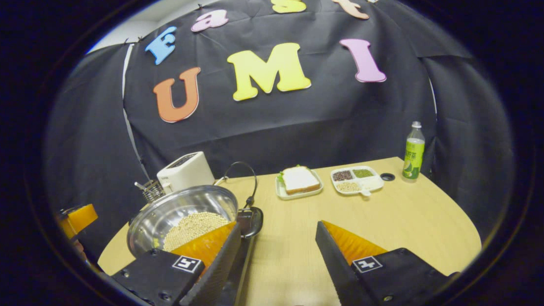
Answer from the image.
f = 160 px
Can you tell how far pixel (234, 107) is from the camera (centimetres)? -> about 68.7 cm
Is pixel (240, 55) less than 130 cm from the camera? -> yes
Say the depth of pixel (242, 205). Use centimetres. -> about 45.3 cm
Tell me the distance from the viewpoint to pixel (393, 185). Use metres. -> about 0.372 m
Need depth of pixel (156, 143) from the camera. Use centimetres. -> about 69.0 cm
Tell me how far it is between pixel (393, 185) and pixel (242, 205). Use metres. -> about 0.477 m
